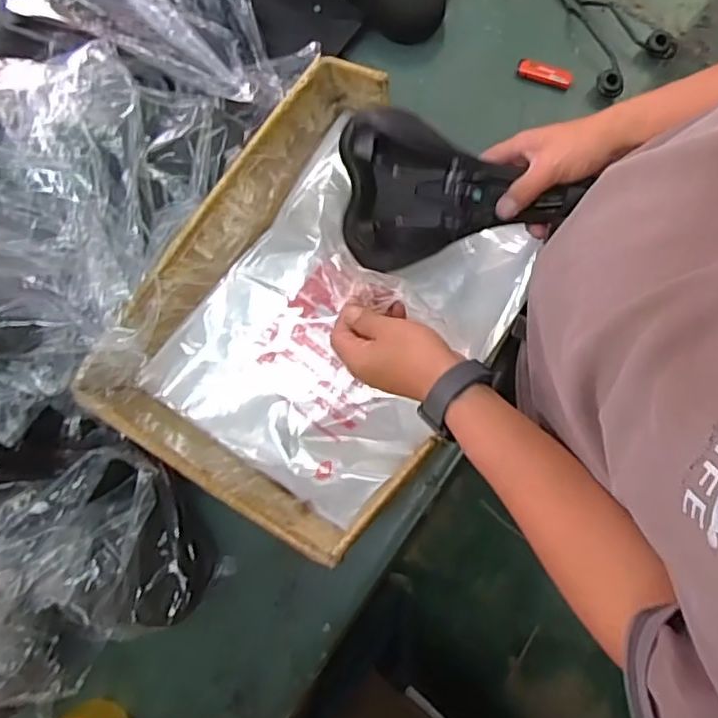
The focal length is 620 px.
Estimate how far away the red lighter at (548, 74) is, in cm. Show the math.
Edge pixels: (517, 66), (572, 82)
Physical span: about 7.8 cm
Span in the image = sqrt((572 - 517)^2 + (82 - 66)^2) = 57 px
Depth = focal length * physical span / span in the image = 620 * 7.8 / 57 = 84.8 cm
